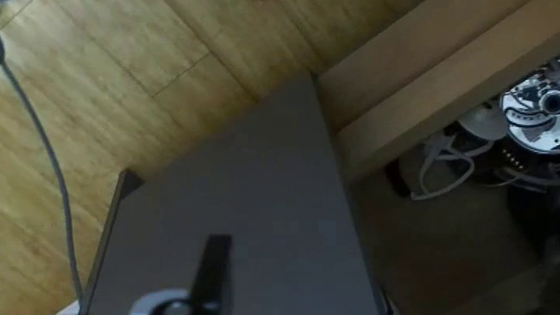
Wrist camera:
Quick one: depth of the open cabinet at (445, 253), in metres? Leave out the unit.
0.994
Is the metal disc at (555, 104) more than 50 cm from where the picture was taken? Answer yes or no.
Yes
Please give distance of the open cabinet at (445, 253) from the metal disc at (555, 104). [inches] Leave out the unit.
12.2
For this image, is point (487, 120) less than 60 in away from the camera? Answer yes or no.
Yes
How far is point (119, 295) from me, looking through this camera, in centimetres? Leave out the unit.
72.9
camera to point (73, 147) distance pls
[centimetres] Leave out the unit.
104.4
